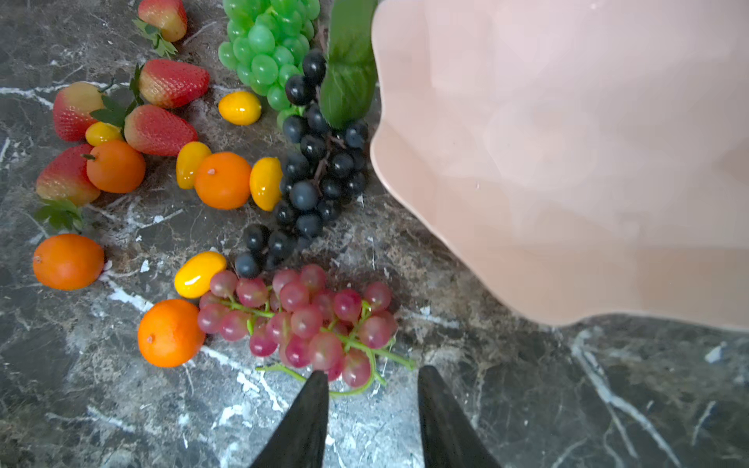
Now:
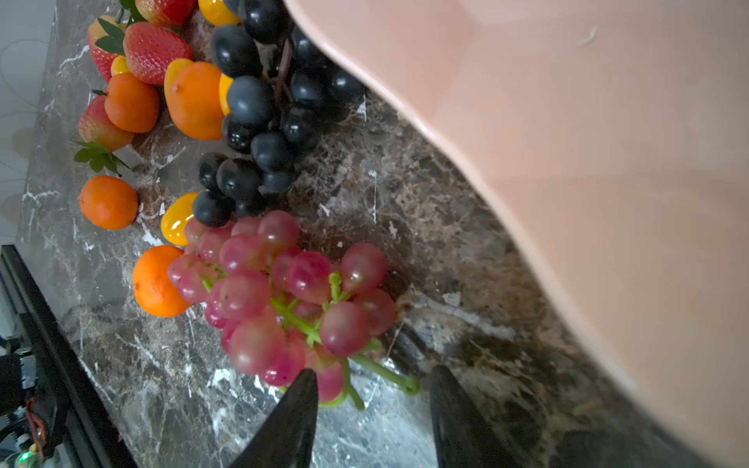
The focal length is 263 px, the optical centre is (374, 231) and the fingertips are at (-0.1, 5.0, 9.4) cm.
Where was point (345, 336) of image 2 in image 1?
[378, 336]
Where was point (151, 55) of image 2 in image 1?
[162, 134]
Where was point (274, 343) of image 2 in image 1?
[336, 347]
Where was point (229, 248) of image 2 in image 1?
[288, 290]
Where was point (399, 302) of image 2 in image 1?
[394, 317]
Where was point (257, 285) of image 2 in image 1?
[317, 312]
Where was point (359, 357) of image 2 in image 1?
[382, 350]
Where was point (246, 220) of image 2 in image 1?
[286, 272]
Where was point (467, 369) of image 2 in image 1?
[437, 349]
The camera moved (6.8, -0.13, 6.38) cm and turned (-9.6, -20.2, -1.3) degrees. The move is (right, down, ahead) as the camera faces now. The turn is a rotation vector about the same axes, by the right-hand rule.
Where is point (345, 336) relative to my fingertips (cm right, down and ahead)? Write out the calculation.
Match in image 1: (378, 336)
Lens distortion: small
Without the rotation = (378, 336) rotated by (9.6, 20.2, 1.3) degrees = (471, 294)
Parallax in x = 471 - 345 = 126 px
Pixels from centre = 471 - 374 = 97 px
Depth = (focal length * move right - pixels from centre * move ahead) / parallax = (263 * 6.8 - 97 * 6.38) / 126 = (1788.4 - 618.86) / 126 = 1169.54 / 126 = 9.3 cm
Right of the camera ~ -1.0 cm
Down from the camera ~ 3.5 cm
Offset = (right, down, depth) - fingertips = (-1.0, 3.5, 9.3) - (-0.1, 5.0, 9.4) = (-0.9, -1.5, -0.1) cm
Between the fingers? maybe
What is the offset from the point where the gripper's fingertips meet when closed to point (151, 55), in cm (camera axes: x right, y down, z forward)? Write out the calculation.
Match in image 1: (162, 134)
Lens distortion: small
Without the rotation = (162, 134) rotated by (9.6, 20.2, 1.3) degrees = (278, 101)
Parallax in x = 278 - 151 = 127 px
Pixels from centre = 278 - 374 = -96 px
Depth = (focal length * move right - pixels from centre * move ahead) / parallax = (263 * 6.8 - (-96) * 6.38) / 127 = (1788.4 - (-612.48)) / 127 = 2400.88 / 127 = 18.9 cm
Right of the camera ~ -16.1 cm
Down from the camera ~ -11.9 cm
Offset = (right, down, depth) - fingertips = (-16.1, -11.9, 18.9) - (-0.1, 5.0, 9.4) = (-16.0, -16.9, 9.5) cm
Between the fingers? no
